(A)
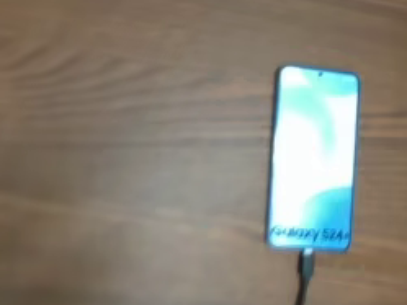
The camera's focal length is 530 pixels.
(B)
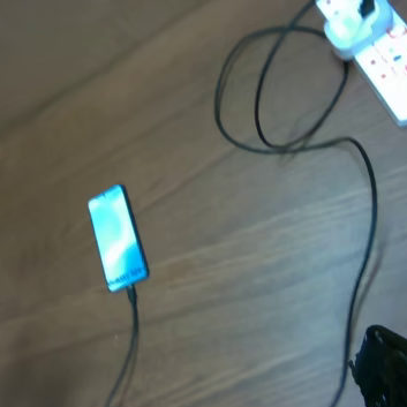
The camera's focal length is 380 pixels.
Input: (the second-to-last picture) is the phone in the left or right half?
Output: right
